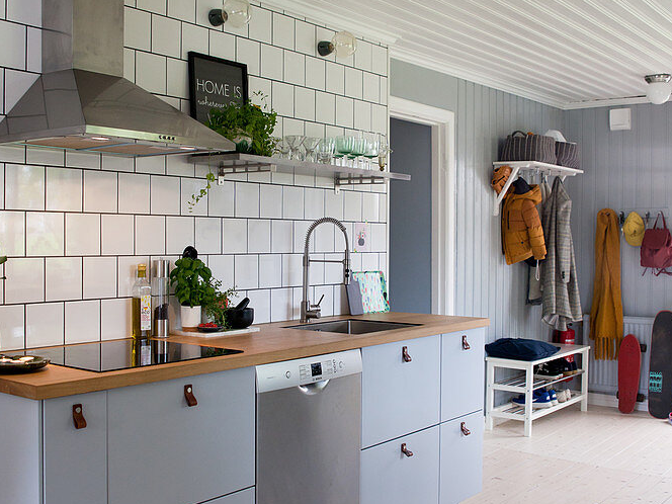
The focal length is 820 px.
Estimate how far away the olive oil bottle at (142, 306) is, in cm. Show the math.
Edges: (141, 263), (141, 338)
Physical size ≈ 28.4 cm
Size in the image = 338 - 263 = 75 px
Distance from the camera = focal length · physical size / size in the image = 820 · 28.4 / 75 = 310.5 cm
